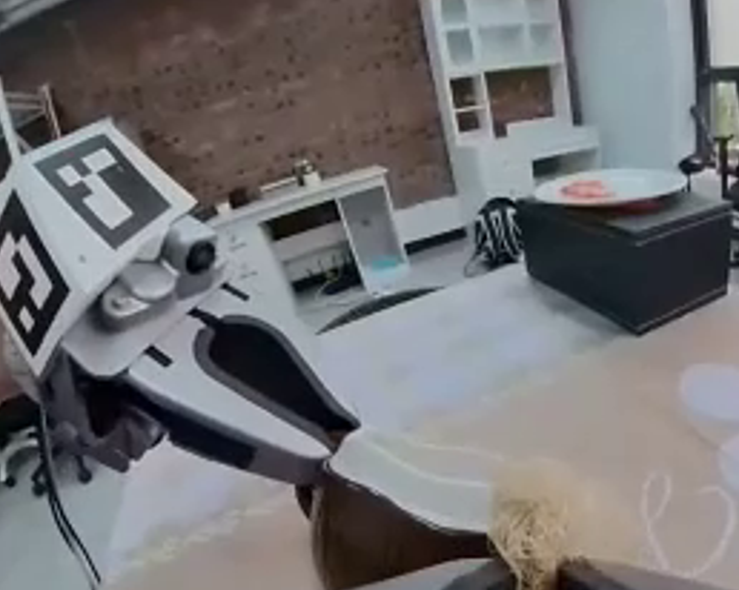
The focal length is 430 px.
From where the picture was taken, the spot at pixel (x=373, y=115) is about 3.13 m away.
From where the picture was taken, the spot at pixel (x=379, y=322) is about 0.51 m away.
From where the picture was taken, the spot at pixel (x=330, y=55) is about 2.97 m away.
From where the picture was taken, the spot at pixel (x=508, y=436) is about 0.27 m away.
From where the picture was taken, the spot at pixel (x=325, y=213) is about 3.14 m away.
From where the picture was taken, the spot at pixel (x=247, y=342) is about 0.25 m away.
The z-distance from the camera to the spot at pixel (x=502, y=35) is 2.86 m.
